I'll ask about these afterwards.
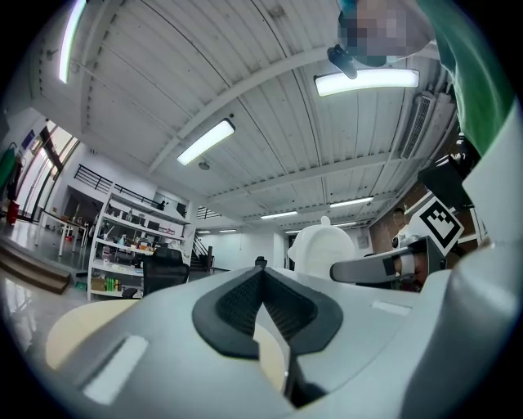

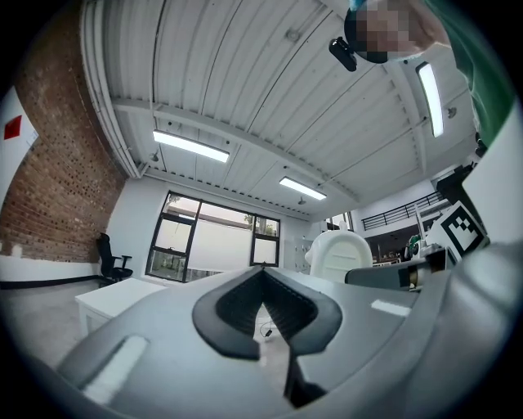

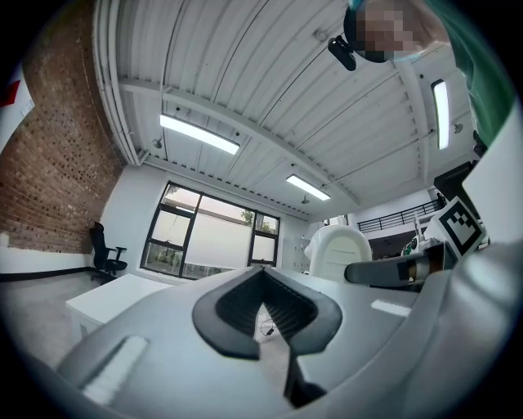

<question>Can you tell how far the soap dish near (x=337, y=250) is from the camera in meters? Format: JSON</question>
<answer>{"answer_m": 0.15}</answer>
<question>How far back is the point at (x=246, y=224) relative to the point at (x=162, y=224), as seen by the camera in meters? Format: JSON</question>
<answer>{"answer_m": 1.18}</answer>
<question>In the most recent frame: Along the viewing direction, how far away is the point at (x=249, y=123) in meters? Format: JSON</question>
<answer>{"answer_m": 1.49}</answer>
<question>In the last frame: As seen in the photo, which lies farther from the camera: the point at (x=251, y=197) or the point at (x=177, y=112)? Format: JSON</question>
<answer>{"answer": "point at (x=251, y=197)"}</answer>
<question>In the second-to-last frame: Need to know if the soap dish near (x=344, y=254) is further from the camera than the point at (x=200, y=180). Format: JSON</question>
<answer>{"answer": false}</answer>
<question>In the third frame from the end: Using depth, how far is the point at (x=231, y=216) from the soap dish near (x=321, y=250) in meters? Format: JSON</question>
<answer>{"answer_m": 4.55}</answer>
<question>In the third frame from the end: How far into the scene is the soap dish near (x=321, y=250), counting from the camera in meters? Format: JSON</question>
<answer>{"answer_m": 0.16}</answer>
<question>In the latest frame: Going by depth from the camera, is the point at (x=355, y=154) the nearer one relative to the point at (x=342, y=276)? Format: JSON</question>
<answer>{"answer": false}</answer>
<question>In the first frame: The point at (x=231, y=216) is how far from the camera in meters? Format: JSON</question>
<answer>{"answer_m": 4.55}</answer>
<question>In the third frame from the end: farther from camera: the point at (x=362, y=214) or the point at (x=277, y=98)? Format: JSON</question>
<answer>{"answer": "point at (x=362, y=214)"}</answer>
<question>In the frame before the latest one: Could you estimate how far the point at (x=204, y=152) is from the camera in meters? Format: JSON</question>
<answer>{"answer_m": 1.63}</answer>
